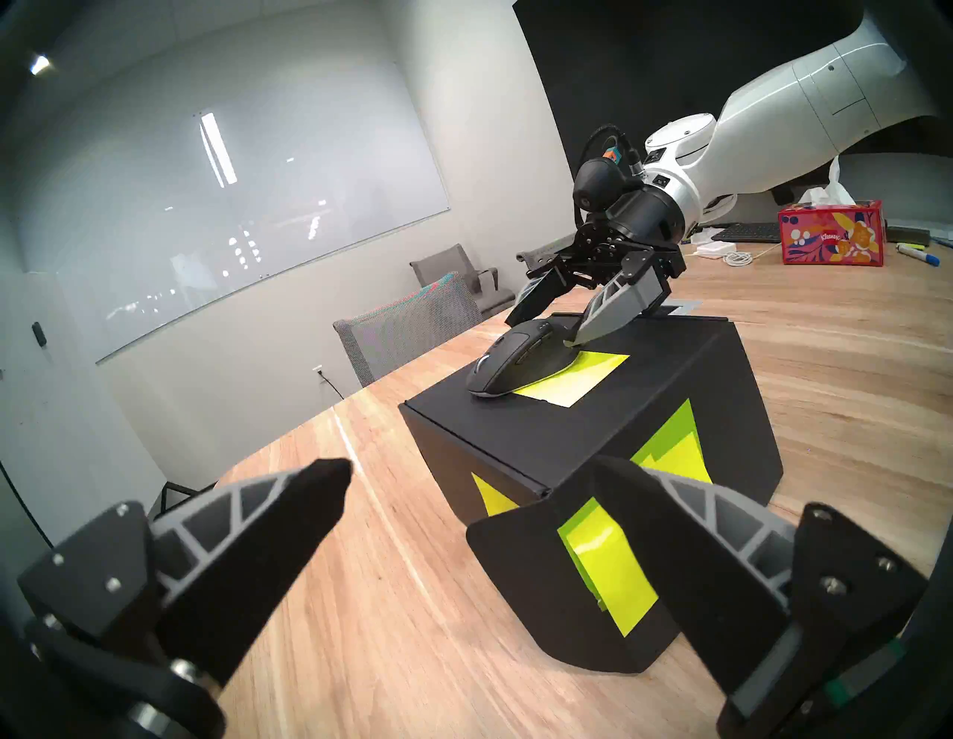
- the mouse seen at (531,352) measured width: 0.05 m
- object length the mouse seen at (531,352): 0.09 m
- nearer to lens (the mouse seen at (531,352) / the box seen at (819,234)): The mouse
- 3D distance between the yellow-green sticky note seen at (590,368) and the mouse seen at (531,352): 0.05 m
